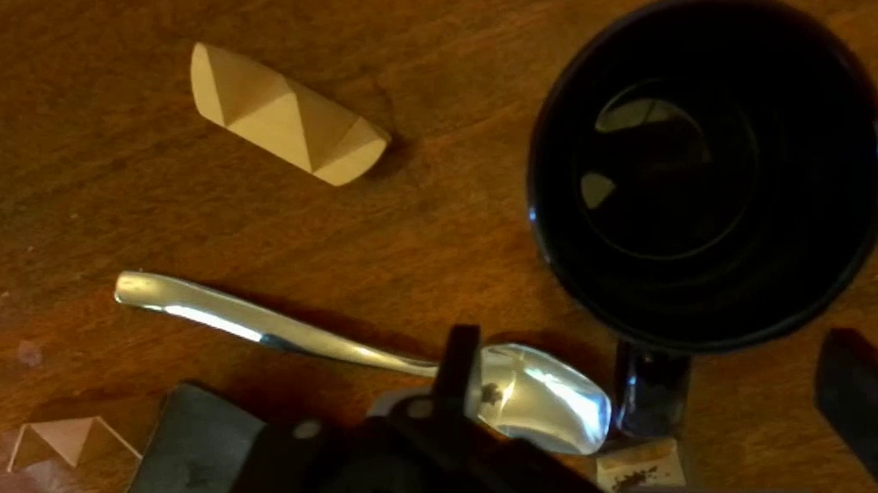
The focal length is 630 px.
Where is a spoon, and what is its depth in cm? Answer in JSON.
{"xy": [535, 401], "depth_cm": 23.8}
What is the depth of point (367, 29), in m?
0.234
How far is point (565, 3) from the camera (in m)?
0.226
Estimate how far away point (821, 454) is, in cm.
25.3
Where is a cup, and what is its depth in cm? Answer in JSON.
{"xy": [707, 183], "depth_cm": 22.9}
